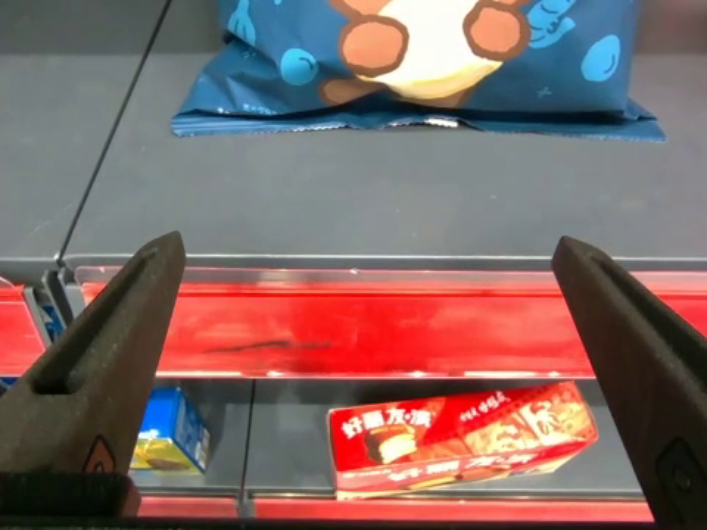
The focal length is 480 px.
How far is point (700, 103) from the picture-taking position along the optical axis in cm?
23.2

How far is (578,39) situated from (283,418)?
0.475 meters

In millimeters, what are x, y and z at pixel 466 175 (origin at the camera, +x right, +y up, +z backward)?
(46, 37, -200)

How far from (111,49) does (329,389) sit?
0.420 metres

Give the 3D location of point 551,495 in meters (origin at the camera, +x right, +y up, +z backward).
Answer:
(0.208, -0.243, -0.509)

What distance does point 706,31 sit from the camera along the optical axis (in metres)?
0.269

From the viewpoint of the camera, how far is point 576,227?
7.33 inches

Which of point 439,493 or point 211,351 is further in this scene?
point 439,493

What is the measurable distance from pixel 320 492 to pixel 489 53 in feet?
1.503

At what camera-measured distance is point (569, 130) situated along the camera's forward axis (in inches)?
8.48

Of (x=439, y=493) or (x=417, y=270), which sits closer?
(x=417, y=270)

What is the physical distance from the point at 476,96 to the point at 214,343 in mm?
143

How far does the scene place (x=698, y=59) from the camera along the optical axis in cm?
25.3

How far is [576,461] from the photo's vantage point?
52.7cm

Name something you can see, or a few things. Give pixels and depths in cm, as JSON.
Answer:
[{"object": "red box", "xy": [460, 433], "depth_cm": 43.6}, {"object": "blue bag", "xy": [421, 59], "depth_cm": 17.9}]

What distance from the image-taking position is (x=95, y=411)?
7.5 centimetres

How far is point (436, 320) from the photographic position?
0.177m
